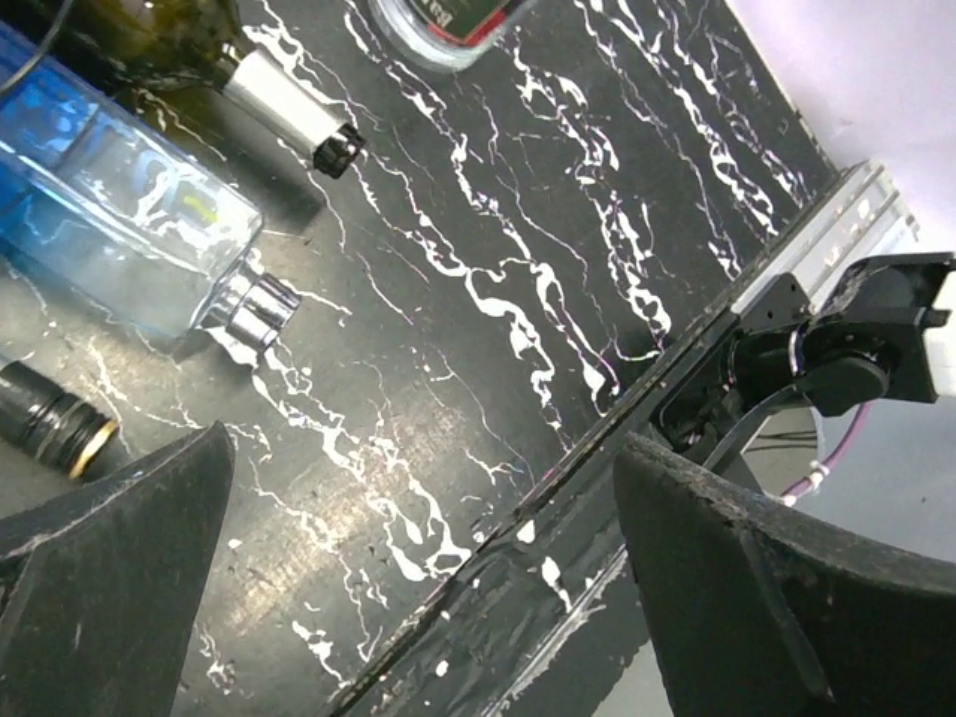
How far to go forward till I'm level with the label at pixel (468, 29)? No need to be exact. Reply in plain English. Roughly 314 mm.
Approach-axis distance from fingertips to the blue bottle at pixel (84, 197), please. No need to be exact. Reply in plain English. About 131 mm.
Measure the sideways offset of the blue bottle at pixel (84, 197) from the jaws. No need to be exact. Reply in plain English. Roughly 134 mm to the left.
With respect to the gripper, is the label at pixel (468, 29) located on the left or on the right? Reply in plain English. That's right.
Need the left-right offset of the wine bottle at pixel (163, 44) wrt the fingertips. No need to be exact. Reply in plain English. My estimate is 122 mm to the left.
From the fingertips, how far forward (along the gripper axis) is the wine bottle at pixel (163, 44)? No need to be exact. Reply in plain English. 226 mm.
